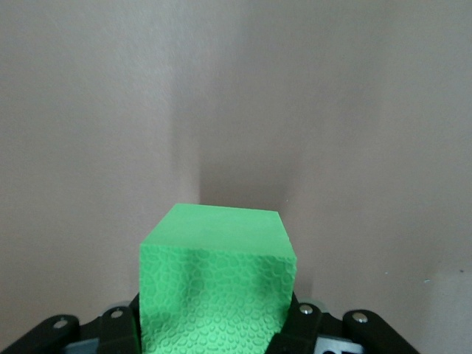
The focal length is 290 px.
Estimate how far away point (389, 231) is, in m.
0.226
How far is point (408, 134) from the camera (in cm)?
21.3
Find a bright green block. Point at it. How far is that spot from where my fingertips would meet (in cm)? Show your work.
Where the fingertips would meet: at (219, 282), depth: about 16.4 cm
Bright green block: at (217, 272), depth: about 10.1 cm
Ahead = object depth - fingertip depth = 10.1 - 16.4 = -6.3 cm
Right of the fingertips: about 0.3 cm
Down from the fingertips: about -2.6 cm
Distance = sqrt(ahead^2 + right^2 + down^2) = sqrt((-6.3)^2 + 0.3^2 + (-2.6)^2) = 6.8 cm
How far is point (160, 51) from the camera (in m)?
0.194
